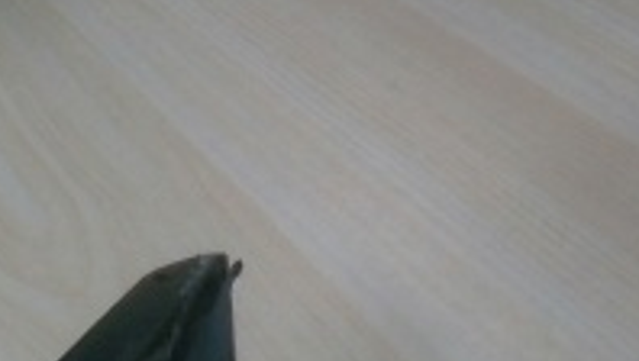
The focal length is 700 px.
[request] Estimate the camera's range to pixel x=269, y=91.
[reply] Pixel x=269, y=91 sits about 0.214 m away.
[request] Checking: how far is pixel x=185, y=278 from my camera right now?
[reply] Roughly 0.091 m from the viewpoint.
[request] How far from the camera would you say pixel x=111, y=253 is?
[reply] 0.188 m.
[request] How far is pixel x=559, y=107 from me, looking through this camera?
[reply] Around 0.185 m.
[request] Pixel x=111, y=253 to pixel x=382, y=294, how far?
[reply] Just about 0.073 m.
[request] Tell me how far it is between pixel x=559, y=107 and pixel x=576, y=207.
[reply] I get 0.033 m.
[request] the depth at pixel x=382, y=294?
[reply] 0.161 m.
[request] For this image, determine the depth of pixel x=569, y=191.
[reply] That's 0.167 m.
